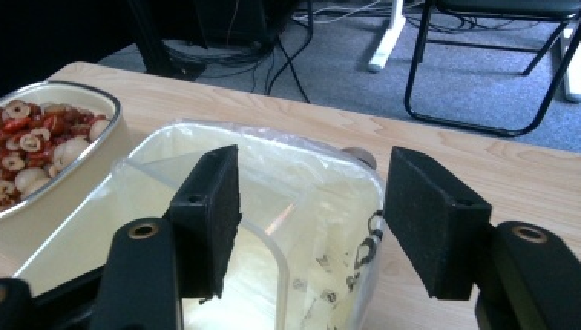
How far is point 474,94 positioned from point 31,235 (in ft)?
4.93

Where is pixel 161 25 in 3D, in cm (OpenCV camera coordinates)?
(-60.4, -65.6, 152.6)

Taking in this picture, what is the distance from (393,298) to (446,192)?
0.23 meters

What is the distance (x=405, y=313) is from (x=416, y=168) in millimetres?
221

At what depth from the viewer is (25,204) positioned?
0.689 feet

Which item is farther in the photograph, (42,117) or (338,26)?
(338,26)

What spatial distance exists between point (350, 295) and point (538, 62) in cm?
158.9

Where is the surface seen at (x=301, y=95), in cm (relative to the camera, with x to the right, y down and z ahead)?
(4.7, -30.5, 146.5)

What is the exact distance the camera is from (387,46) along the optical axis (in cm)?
159.0

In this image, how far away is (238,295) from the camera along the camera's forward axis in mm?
277

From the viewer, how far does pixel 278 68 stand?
1.63 metres

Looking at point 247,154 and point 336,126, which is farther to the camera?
point 336,126

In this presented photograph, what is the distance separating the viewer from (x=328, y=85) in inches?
59.24

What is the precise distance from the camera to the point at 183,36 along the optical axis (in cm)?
154.6

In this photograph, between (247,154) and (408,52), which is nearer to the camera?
(247,154)

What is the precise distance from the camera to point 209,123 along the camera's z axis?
219mm

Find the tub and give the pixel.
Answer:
(262, 204)

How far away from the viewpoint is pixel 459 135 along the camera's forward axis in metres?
0.39
